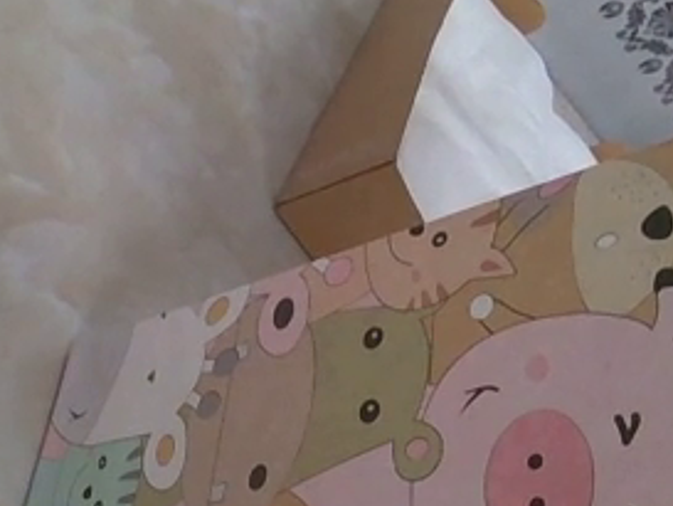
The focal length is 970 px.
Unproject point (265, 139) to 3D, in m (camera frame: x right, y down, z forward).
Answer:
(-0.031, -0.047, 0.412)

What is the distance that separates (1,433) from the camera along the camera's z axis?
269 millimetres

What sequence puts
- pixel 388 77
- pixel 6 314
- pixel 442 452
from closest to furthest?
pixel 442 452 → pixel 6 314 → pixel 388 77

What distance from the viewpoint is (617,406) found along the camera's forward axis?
0.17 m

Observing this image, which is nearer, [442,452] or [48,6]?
[442,452]

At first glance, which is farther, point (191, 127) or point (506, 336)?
point (191, 127)

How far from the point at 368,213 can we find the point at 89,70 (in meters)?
0.12

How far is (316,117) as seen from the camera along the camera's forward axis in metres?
0.45

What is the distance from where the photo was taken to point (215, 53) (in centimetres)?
40.2

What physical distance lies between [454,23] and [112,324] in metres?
0.26

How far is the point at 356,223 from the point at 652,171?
205 millimetres

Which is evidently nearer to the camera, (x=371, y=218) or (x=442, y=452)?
(x=442, y=452)

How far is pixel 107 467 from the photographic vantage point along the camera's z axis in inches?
9.98

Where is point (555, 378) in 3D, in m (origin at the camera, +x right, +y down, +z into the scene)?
(0.039, 0.023, 0.184)

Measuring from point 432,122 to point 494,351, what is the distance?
0.846 ft

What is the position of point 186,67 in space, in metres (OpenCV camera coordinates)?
(-0.060, -0.073, 0.383)

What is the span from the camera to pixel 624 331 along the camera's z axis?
0.18m

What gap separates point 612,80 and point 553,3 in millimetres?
82

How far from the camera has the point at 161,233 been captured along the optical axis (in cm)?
34.7

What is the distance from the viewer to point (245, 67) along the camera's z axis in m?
0.41

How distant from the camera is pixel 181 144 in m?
0.37

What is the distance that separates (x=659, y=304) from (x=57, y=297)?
0.19 m

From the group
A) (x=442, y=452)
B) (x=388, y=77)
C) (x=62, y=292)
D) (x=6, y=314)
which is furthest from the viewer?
(x=388, y=77)
